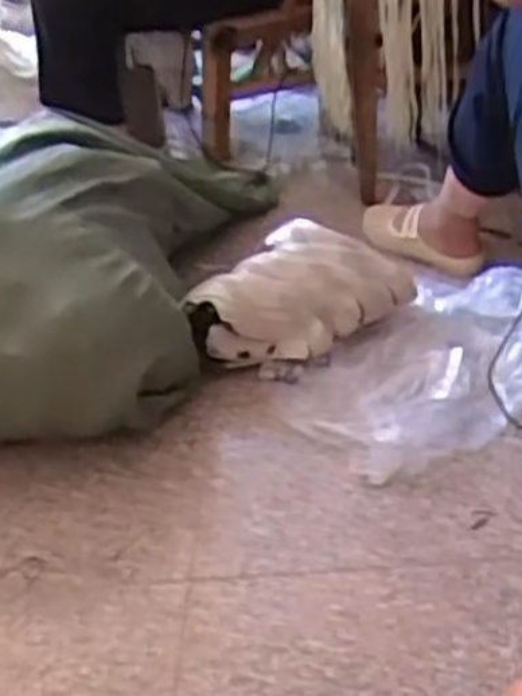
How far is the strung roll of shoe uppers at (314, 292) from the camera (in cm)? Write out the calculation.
Edges: (208, 356), (378, 251)
True size: about 29.0 cm
Apparent size = sqrt((378 - 208)^2 + (356 - 251)^2) = 200 px
Focal length: about 970 px
Distance from the camera = focal length * true size / apparent size = 970 * 29.0 / 200 = 140.7 cm
